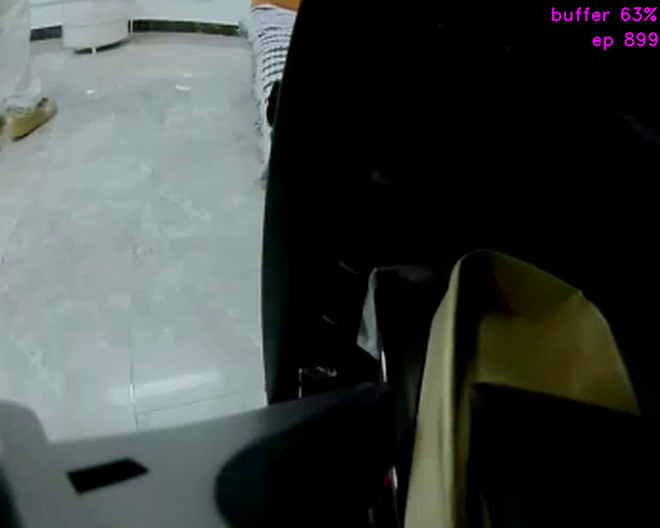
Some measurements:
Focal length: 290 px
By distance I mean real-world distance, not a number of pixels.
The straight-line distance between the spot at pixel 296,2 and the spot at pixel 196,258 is 151.4 cm.
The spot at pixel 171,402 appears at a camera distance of 52.1 cm.
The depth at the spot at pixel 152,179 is 86.7 cm.
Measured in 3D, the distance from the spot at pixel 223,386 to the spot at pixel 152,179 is 66.5 cm.
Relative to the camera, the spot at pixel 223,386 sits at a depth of 55.6 cm.
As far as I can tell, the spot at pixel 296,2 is 130.4 cm from the camera.
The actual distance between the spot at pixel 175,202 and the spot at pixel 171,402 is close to 53.7 cm.
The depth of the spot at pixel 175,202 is 82.6 cm.
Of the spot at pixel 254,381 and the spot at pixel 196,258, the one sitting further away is the spot at pixel 196,258.
